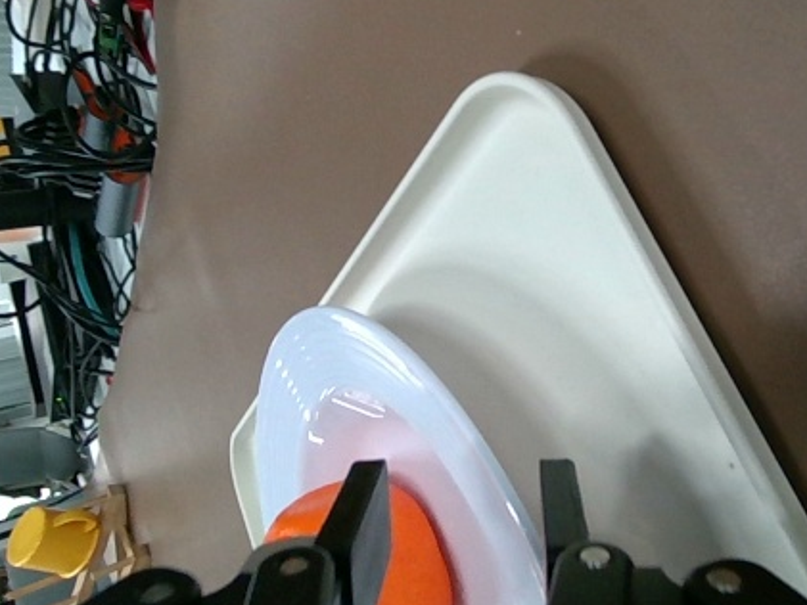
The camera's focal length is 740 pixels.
<question>pointing line of jaws within 1 inch of the orange at (x=418, y=596)</question>
<answer>No</answer>
<question>how far ahead along the gripper direction is the orange at (x=418, y=596)
Answer in inches.</question>
<answer>2.1</answer>
